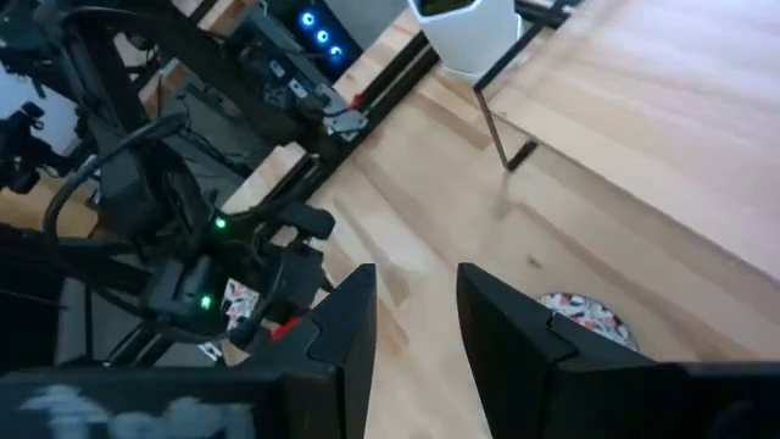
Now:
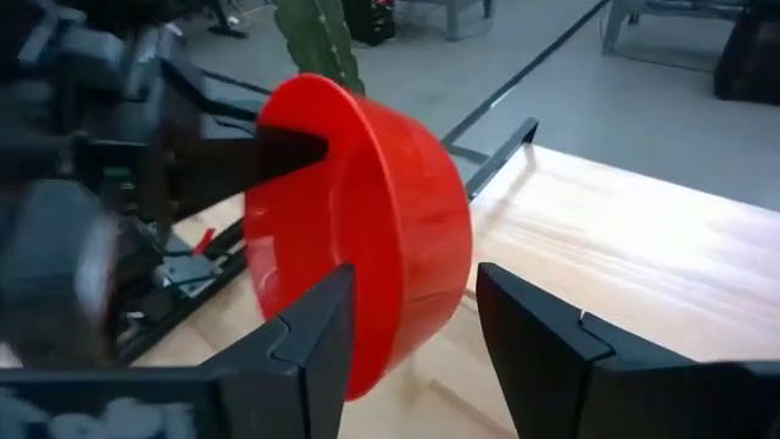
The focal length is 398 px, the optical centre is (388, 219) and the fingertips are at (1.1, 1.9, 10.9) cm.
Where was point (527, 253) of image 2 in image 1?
[585, 92]
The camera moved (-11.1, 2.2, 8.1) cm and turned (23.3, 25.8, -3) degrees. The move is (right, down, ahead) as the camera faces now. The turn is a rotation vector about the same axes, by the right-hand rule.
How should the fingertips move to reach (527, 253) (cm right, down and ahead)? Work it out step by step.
Same point in image 1: (585, 92)
Lens distortion: small
With the camera's turn undone = (585, 92) rotated by (-23.3, -25.8, 3) degrees = (388, 269)
Shift in x = 388 - 527 = -139 px
Pixels from centre = 388 - 388 = 0 px
Depth = (focal length * move right - pixels from centre * move ahead) / shift = (398 * (-11.1) - 0 * 8.1) / (-139) = (-4417.8 - 0) / (-139) = -4417.8 / (-139) = 31.8 cm
Right of the camera = (x - centre x) * depth / focal length = (527 - 388) * 31.8 / 398 = 11.1 cm
Down from the camera = (y - centre y) * depth / focal length = (253 - 219) * 31.8 / 398 = 2.7 cm
Offset = (right, down, depth) - fingertips = (11.1, 2.7, 31.8) - (1.1, 1.9, 10.9) = (10.0, 0.8, 20.9) cm
If I closed now, would that point be between the fingertips? no
